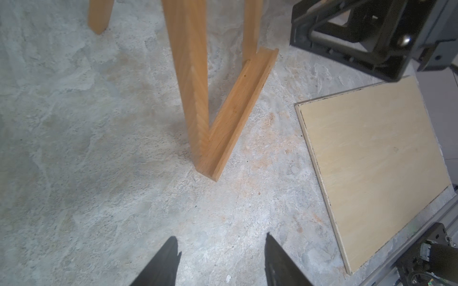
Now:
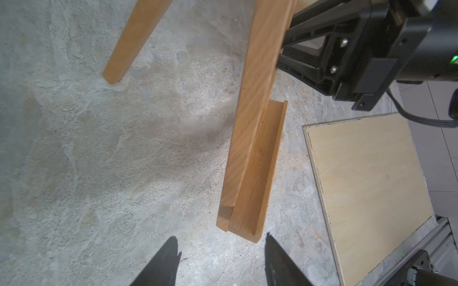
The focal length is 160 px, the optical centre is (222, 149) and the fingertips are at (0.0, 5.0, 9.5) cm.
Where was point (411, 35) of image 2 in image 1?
out of view
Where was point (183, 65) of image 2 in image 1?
[153, 53]
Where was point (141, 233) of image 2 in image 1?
[124, 234]
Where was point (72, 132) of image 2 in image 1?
[38, 139]
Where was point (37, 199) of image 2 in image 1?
[10, 211]
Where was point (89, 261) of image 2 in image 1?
[72, 266]
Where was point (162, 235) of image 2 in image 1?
[146, 234]
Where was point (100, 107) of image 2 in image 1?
[65, 109]
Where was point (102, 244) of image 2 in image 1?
[84, 249]
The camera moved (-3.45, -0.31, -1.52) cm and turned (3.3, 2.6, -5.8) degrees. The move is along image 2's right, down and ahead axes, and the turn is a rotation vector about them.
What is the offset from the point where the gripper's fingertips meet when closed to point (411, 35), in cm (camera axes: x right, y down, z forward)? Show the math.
In image 1: out of view, so can't triangulate
Depth by eye ≈ 10.7 cm
Right of the camera ≈ 12.6 cm
Down from the camera ≈ -7.2 cm
Offset = (right, down, depth) − fingertips = (12.6, -7.2, 10.7) − (0.0, 5.0, 9.5) = (12.6, -12.2, 1.2) cm
Would the fingertips close on that exact spot? no
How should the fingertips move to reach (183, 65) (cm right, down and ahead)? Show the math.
In image 1: (153, 53)
Lens distortion: small
With the camera's turn undone = (153, 53) rotated by (-3.3, -2.6, 5.8) degrees = (156, 57)
Shift in x = 156 − 183 = -27 px
Pixels from centre = 156 − 222 = -66 px
Depth = (focal length × move right − pixels from centre × move ahead) / shift = (160 × (-3.45) − (-66) × (-1.52)) / (-27) = (-552 − 100.32) / (-27) = -652.32 / (-27) = 24.2 cm
Right of the camera ≈ -5.9 cm
Down from the camera ≈ -11.9 cm
Offset = (right, down, depth) − fingertips = (-5.9, -11.9, 24.2) − (0.0, 5.0, 9.5) = (-5.9, -16.9, 14.7) cm
Would the fingertips close on that exact spot? no
